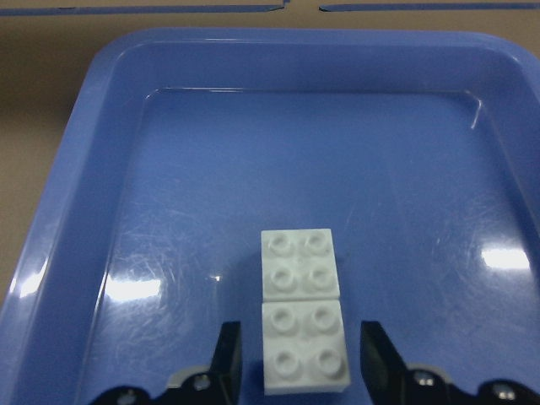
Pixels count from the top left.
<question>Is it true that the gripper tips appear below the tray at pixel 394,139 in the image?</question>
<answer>Yes.</answer>
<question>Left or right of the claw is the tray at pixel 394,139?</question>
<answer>right</answer>
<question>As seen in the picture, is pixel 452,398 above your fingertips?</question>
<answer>No.</answer>
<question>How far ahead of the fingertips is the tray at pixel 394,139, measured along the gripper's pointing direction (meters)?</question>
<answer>About 0.083 meters along the axis.</answer>
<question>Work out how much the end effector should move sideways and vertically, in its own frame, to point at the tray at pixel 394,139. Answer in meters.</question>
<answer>You'd move 0.061 meters right and 0.089 meters up.</answer>
